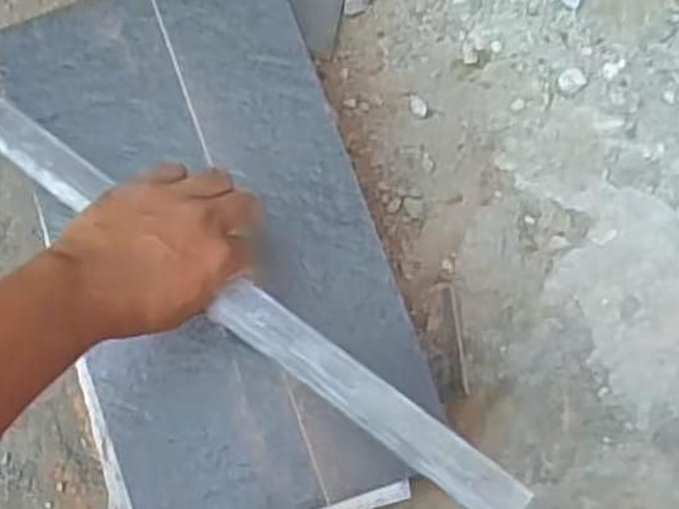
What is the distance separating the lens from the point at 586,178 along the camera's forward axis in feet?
2.105

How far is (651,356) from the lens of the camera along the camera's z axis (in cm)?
62.1

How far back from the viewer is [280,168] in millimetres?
571

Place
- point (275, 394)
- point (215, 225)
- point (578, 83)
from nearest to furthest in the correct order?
point (215, 225), point (275, 394), point (578, 83)

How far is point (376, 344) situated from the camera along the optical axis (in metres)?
0.548

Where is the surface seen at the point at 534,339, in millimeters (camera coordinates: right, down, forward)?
(145, 66, 632)

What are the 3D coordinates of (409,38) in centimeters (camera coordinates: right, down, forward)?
(5.3, -17.3, 68.0)

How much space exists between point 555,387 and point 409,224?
0.166 metres

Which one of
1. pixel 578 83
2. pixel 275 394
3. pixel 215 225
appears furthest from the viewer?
pixel 578 83

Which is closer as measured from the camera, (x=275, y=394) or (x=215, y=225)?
(x=215, y=225)

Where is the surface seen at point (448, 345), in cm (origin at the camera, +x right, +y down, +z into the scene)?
(8.1, 7.1, 63.1)

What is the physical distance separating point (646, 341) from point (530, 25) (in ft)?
0.840

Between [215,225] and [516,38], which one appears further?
[516,38]

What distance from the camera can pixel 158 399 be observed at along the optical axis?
0.530 metres

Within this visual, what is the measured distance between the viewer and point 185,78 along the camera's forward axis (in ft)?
1.918

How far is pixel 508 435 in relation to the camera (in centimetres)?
62.4

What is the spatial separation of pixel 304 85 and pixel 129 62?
5.07 inches

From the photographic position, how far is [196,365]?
53.7 centimetres

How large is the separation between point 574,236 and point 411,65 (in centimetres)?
18.6

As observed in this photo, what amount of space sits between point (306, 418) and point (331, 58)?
303mm

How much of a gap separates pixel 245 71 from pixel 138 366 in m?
0.226

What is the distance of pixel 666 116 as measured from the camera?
652 mm

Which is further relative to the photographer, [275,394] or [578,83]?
[578,83]
